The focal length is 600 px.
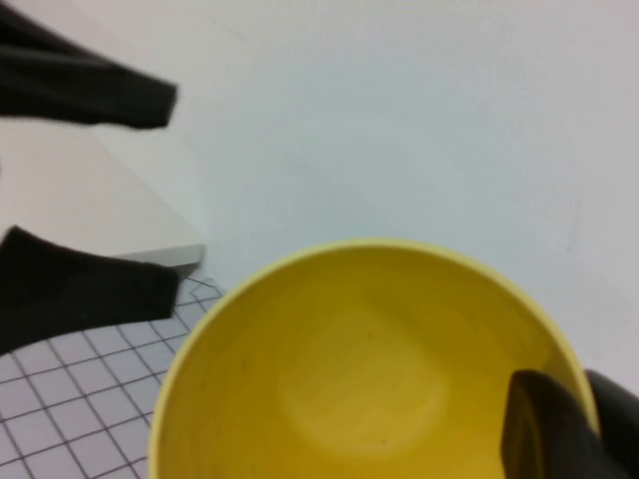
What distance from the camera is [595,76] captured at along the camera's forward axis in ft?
1.260

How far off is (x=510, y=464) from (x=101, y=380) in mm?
500

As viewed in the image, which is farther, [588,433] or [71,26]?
[71,26]

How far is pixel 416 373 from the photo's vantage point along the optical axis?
0.158m

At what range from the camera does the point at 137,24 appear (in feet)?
2.456

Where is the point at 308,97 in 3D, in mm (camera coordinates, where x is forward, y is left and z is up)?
(575, 4, 142)

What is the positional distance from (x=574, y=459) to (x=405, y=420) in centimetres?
8.1

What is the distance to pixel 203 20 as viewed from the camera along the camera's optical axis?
2.154 ft

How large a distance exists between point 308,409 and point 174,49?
63.0 centimetres

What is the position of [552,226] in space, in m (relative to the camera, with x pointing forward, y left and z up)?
(0.422, -0.167, 0.014)

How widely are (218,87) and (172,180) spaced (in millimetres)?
159

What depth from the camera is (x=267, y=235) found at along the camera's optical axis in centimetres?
65.8

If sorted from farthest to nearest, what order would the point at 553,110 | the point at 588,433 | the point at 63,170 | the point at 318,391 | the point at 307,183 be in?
the point at 63,170, the point at 307,183, the point at 553,110, the point at 318,391, the point at 588,433

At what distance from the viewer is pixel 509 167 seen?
1.433ft

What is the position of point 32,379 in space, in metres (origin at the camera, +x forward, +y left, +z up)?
(0.528, 0.242, -0.116)

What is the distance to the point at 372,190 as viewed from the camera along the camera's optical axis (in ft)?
1.772

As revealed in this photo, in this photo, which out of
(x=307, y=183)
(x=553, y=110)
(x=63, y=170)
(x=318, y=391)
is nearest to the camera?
(x=318, y=391)

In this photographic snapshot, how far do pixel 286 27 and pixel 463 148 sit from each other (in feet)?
0.727

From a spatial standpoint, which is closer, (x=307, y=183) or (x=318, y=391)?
(x=318, y=391)

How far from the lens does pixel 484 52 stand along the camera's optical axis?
0.435 metres

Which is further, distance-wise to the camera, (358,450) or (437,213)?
(437,213)

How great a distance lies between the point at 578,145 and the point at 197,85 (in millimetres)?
437

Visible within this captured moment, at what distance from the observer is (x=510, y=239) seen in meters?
0.448
